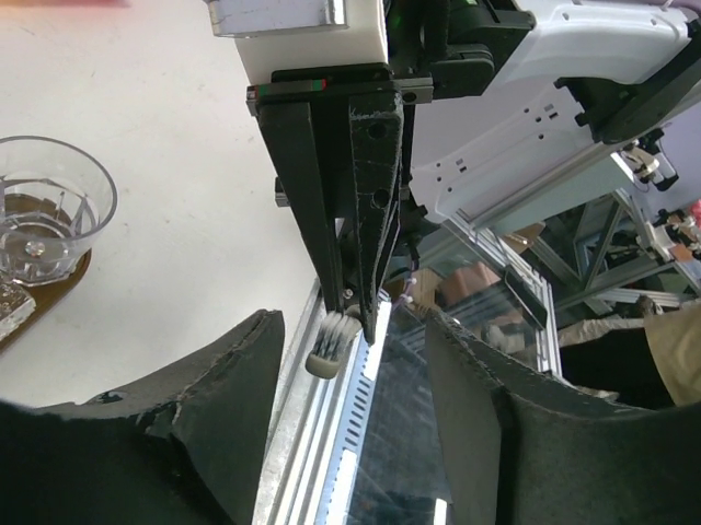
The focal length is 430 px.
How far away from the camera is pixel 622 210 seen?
2.23 meters

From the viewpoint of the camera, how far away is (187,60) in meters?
0.59

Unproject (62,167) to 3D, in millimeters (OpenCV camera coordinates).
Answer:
(-213, -73, 314)

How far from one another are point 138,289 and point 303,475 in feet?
0.81

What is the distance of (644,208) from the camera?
6.789ft

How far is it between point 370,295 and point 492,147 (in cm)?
32.3

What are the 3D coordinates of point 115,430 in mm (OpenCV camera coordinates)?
(-27, 19, 50)

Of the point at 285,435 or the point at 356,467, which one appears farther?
the point at 356,467

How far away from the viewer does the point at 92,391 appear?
34.7cm

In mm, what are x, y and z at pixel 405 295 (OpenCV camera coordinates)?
(85, 45, 664)

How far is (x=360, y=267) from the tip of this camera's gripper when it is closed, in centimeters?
6.1

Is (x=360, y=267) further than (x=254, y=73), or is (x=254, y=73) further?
(x=360, y=267)

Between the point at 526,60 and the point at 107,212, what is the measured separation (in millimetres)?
312

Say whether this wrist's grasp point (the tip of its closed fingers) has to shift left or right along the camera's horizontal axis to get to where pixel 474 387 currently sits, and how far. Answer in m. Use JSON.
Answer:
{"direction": "right", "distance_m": 0.025}

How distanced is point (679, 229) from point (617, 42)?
216.0 centimetres

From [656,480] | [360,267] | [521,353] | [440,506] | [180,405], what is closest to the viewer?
[656,480]

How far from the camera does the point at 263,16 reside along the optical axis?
0.13m

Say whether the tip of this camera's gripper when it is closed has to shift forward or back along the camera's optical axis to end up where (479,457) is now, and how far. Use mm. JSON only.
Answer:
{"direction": "back", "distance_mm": 65}

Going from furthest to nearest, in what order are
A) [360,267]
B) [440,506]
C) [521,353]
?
1. [521,353]
2. [440,506]
3. [360,267]

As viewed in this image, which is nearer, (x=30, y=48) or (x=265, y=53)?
(x=265, y=53)

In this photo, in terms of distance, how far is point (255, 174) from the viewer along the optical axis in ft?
1.89

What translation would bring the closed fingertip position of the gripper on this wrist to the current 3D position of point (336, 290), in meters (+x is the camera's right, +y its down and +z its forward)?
(-0.007, -0.006, 0.064)

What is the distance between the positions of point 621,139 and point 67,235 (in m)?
0.52

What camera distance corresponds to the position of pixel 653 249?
2026 millimetres

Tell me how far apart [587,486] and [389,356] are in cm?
54.5

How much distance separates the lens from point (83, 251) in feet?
1.03

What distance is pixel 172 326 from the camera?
41.3cm
